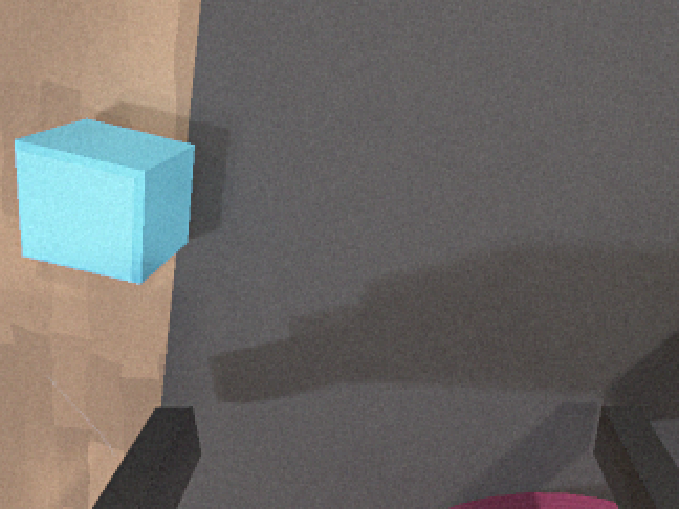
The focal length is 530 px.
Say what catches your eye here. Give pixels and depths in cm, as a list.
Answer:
- block [103,197]: 9.3 cm

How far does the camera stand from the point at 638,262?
4.05 inches

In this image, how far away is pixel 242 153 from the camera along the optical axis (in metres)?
0.108

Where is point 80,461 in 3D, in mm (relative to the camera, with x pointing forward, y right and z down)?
(155, -70, 56)

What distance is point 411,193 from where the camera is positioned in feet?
0.346

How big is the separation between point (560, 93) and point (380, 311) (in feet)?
0.192

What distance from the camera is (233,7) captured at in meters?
0.097

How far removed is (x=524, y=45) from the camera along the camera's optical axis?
0.296ft

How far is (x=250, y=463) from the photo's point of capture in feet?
0.473

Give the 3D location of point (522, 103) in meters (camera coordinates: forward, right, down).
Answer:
(0.094, 0.034, -0.028)

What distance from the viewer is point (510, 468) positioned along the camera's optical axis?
0.131 meters

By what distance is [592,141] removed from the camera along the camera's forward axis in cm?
9.5

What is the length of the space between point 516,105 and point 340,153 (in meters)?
0.035
